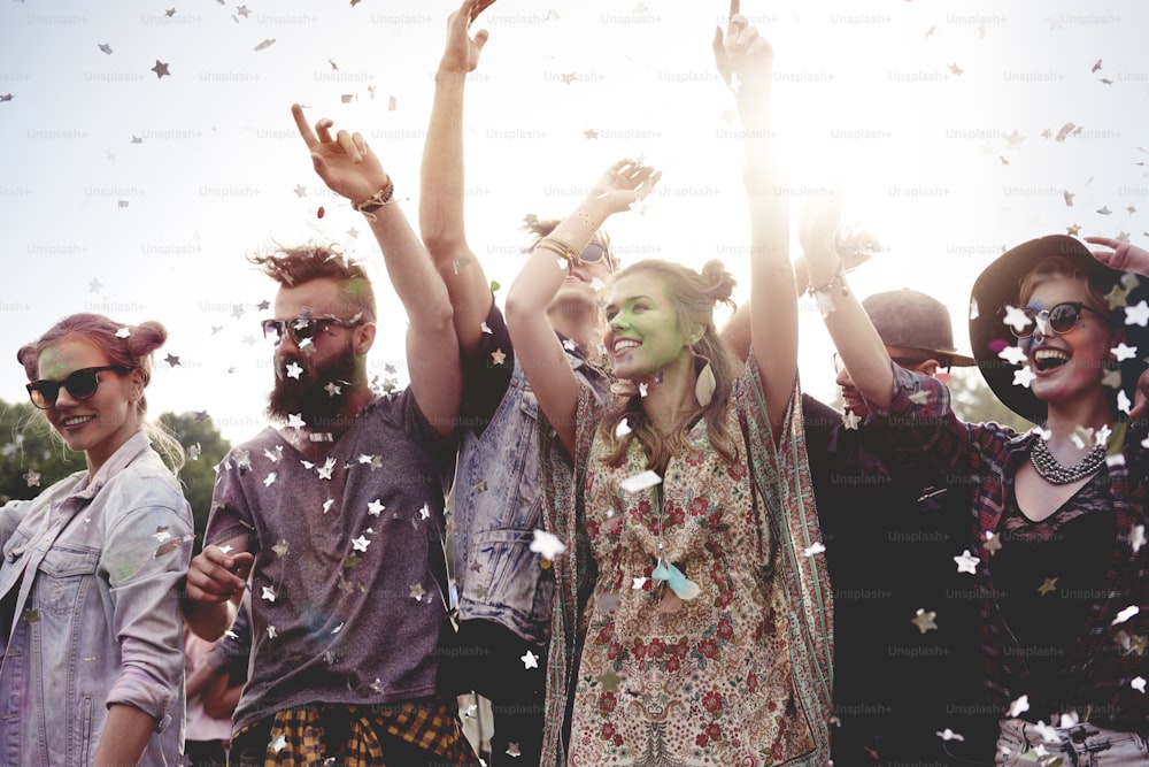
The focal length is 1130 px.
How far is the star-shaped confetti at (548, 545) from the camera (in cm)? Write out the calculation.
Opposite edges: (533, 537), (565, 552)
Physical size ~ 10.9 cm
Size in the image = sqrt((565 - 533)**2 + (552 - 537)**2) = 35 px
Distance from the camera = focal length * physical size / size in the image = 1130 * 10.9 / 35 = 351.9 cm
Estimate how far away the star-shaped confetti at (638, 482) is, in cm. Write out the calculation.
Opposite edges: (621, 489), (658, 475)
Physical size ~ 11.7 cm
Size in the image = sqrt((658 - 621)**2 + (489 - 475)**2) = 40 px
Distance from the camera = focal length * physical size / size in the image = 1130 * 11.7 / 40 = 330.5 cm
